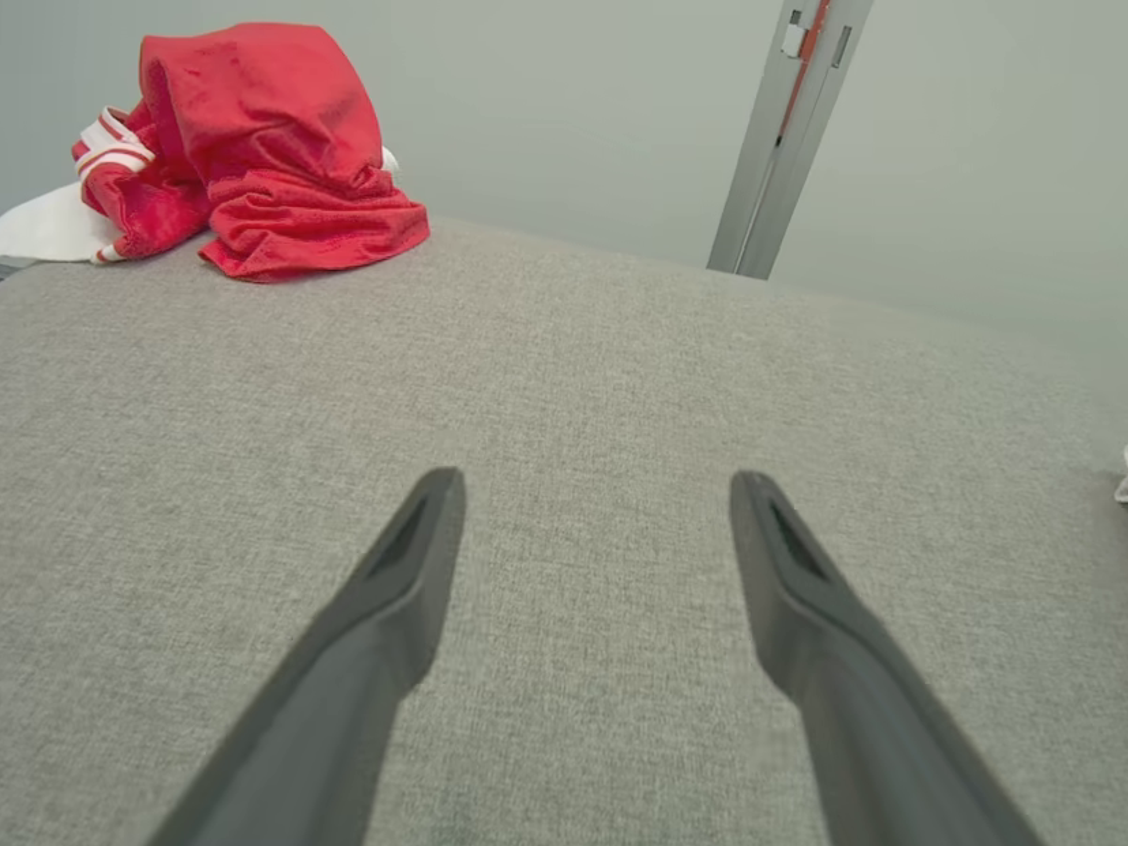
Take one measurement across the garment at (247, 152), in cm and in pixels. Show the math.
Physical size ~ 14.9 cm
Edges: (81, 180), (378, 131)
Size in pixels = sqrt((378 - 81)**2 + (180 - 131)**2) = 301 px
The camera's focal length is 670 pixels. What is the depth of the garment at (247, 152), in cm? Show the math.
Distance from the camera = focal length * physical size / size in pixels = 670 * 14.9 / 301 = 33.2 cm
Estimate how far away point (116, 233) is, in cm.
33.4
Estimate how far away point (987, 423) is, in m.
0.319
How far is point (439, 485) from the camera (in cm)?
10.0
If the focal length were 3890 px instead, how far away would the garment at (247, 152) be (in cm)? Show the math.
Distance from the camera = focal length * physical size / size in pixels = 3890 * 14.9 / 301 = 192.6 cm
